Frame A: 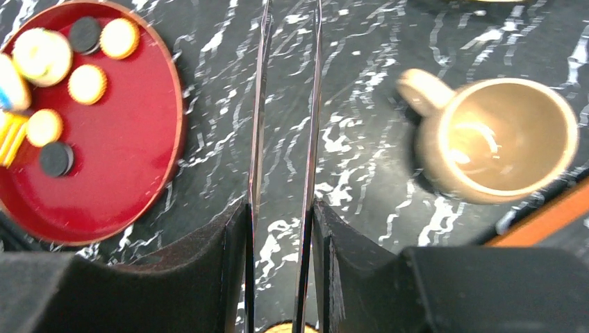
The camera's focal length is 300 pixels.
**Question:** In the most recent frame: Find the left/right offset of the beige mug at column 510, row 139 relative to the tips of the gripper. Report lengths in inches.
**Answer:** right: 7.5 inches

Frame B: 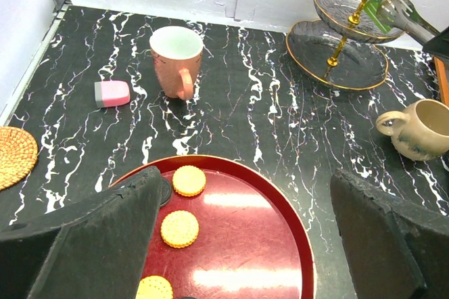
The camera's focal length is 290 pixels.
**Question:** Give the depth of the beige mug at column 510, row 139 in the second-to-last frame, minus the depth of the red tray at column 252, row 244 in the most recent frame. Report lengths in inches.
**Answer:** -5.8 inches

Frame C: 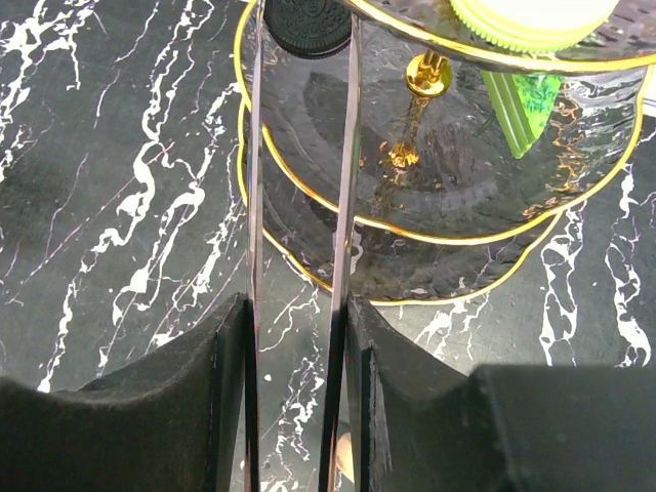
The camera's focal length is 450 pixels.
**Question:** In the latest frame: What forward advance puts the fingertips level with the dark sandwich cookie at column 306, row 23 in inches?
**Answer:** around 2.8 inches

